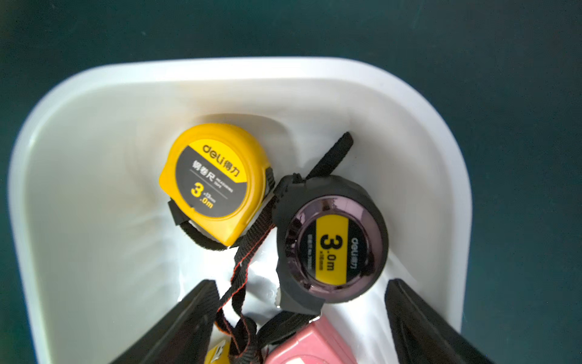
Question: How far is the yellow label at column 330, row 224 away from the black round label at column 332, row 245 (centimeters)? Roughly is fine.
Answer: 1 centimetre.

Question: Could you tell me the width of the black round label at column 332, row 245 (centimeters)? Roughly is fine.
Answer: 3 centimetres.

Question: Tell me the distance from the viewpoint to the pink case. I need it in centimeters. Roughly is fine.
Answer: 13 centimetres.

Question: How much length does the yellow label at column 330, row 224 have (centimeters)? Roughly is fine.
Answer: 3 centimetres.

